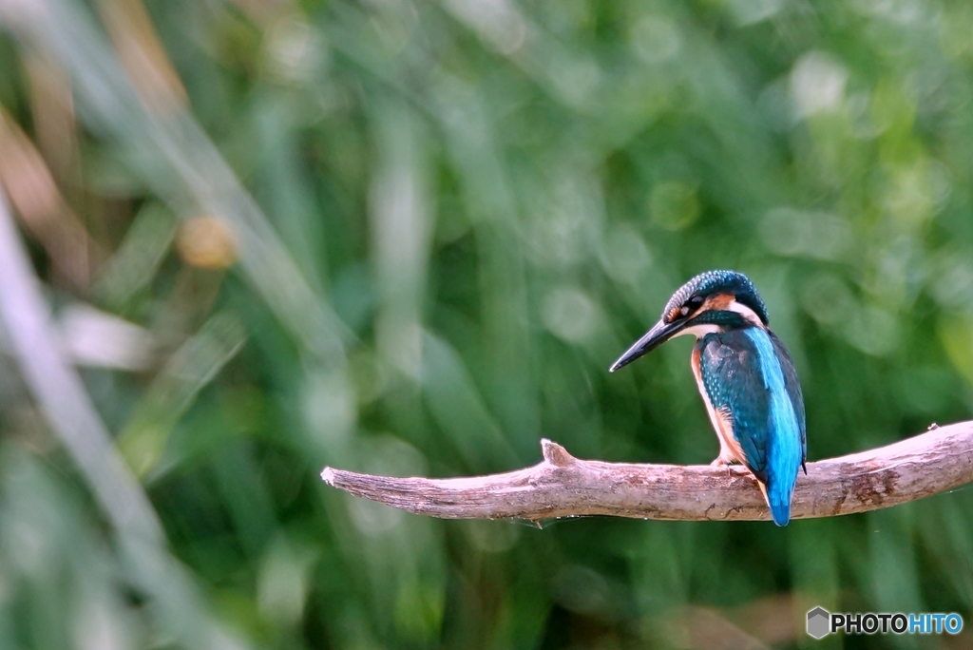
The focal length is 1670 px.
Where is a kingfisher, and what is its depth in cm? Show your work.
Pixel: (739, 379)
Edge pixels: (693, 278), (788, 520)
Size in pixels = √((788 - 693)² + (520 - 278)²) = 260 px
True size ≈ 12.5 cm
Distance from the camera = focal length · true size / size in pixels = 1670 · 12.5 / 260 = 80.3 cm
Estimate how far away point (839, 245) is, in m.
1.099
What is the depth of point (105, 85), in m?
0.906
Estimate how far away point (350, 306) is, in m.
1.094
